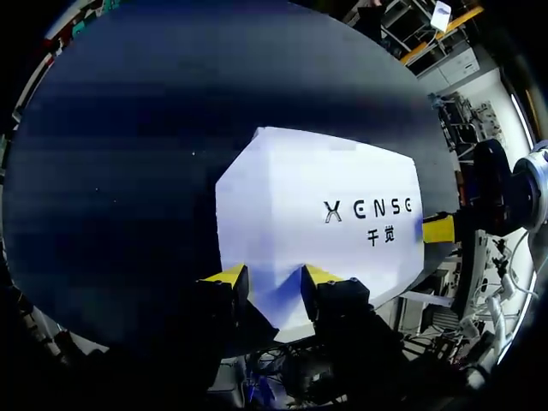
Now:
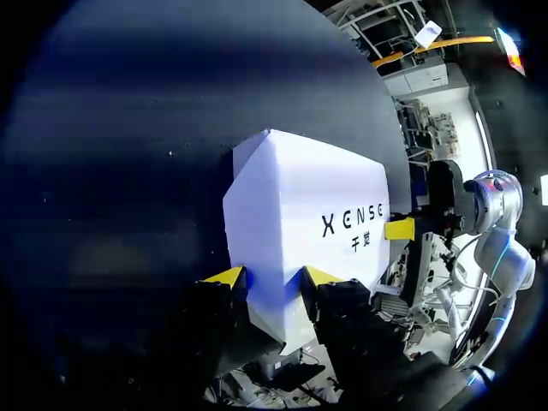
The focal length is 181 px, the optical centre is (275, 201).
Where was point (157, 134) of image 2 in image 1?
[183, 139]
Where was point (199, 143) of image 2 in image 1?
[217, 144]
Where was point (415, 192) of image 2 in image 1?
[468, 193]
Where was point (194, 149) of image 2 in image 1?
[212, 149]
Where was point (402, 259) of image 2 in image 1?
[458, 268]
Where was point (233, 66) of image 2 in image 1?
[243, 80]
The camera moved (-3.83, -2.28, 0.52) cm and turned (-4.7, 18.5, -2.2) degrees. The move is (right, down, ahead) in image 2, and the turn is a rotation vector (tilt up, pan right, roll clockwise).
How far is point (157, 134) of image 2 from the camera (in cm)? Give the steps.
Same point in image 1: (183, 139)
Lens distortion: too large to triangulate
Depth ≈ 9.2 cm
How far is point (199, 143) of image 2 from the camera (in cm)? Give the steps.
Same point in image 1: (217, 144)
Lens distortion: too large to triangulate
Depth ≈ 11.0 cm
